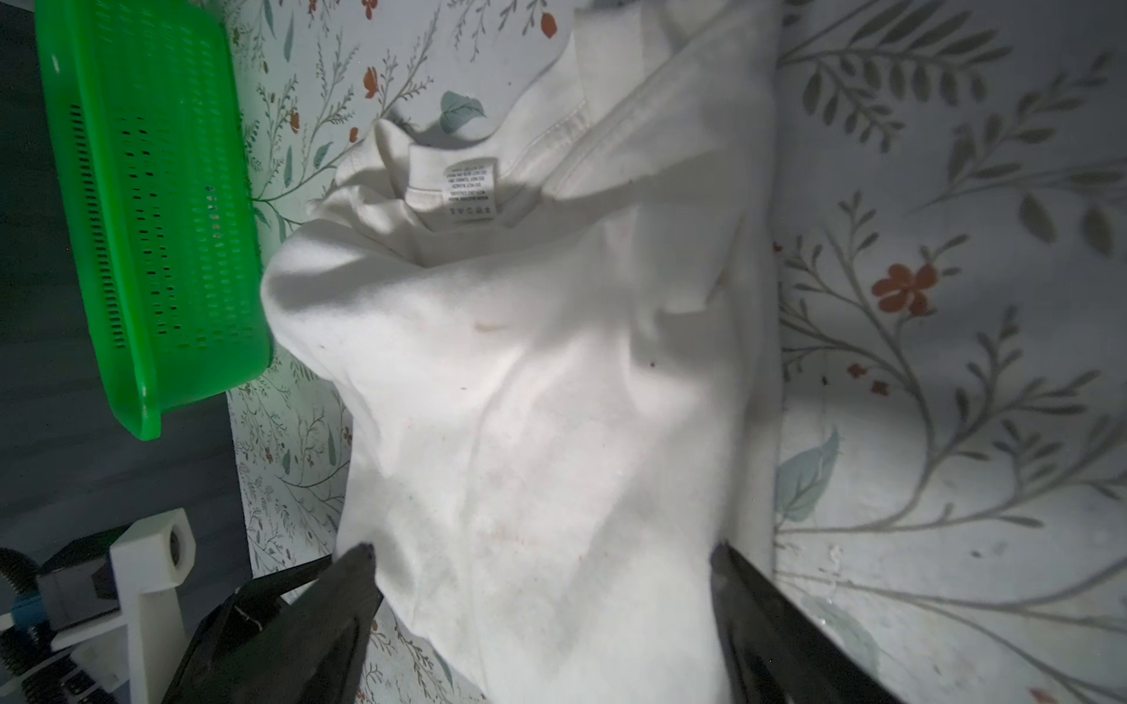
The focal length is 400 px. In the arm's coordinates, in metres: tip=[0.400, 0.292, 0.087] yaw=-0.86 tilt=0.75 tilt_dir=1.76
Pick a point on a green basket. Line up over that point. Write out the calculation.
Green basket: at (135, 60)
Where the gripper would land: (612, 505)
Offset right in the picture ≈ -0.372 m
Offset up in the picture ≈ 0.220 m
Picture right, in the arm's axes = (cos(yaw), sin(yaw)) = (cos(-0.86), sin(-0.86)) = (0.652, -0.758)
Picture up, in the arm's axes = (-sin(yaw), cos(yaw)) = (0.758, 0.652)
Move = offset right × picture right + offset up × picture up = -0.372 × (0.652, -0.758) + 0.220 × (0.758, 0.652) = (-0.076, 0.425) m
New position = tip + move = (0.400, 0.292) + (-0.076, 0.425) = (0.324, 0.717) m
Length of the move = √((-0.076)² + 0.425²) = 0.432 m
Lined up before the move (within 0.02 m)? 0.432 ≥ 0.02, so no
